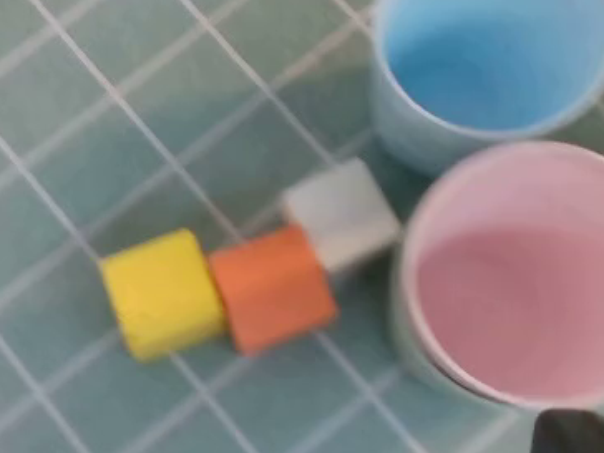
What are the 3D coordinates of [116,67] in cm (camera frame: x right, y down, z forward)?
(-7.8, -6.7, 42.0)

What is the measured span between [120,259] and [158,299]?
21 mm

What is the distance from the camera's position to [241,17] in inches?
16.90

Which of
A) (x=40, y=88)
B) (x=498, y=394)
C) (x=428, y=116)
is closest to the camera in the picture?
(x=498, y=394)

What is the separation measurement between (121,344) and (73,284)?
3.1 cm

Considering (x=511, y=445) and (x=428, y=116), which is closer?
(x=428, y=116)

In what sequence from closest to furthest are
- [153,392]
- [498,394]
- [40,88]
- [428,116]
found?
1. [498,394]
2. [428,116]
3. [153,392]
4. [40,88]

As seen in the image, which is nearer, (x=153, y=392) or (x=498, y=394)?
(x=498, y=394)

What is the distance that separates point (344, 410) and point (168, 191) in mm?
111

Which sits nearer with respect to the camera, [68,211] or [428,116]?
[428,116]

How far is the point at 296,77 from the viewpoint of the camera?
0.423 meters

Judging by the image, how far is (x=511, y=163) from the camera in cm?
30.8

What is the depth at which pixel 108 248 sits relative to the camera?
1.307 feet

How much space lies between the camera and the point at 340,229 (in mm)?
374

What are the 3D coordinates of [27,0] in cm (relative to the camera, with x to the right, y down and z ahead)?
(-11.7, -9.7, 42.6)

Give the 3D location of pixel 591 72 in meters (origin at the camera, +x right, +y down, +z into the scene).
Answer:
(0.096, -0.051, 0.346)

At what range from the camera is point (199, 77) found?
1.380 ft

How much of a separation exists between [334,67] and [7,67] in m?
0.137

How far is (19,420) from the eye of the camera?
0.378 m

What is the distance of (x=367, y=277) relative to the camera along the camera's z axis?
0.400 metres

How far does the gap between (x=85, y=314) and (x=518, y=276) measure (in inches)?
6.52

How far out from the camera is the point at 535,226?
1.151ft

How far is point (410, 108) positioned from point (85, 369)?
0.524 feet
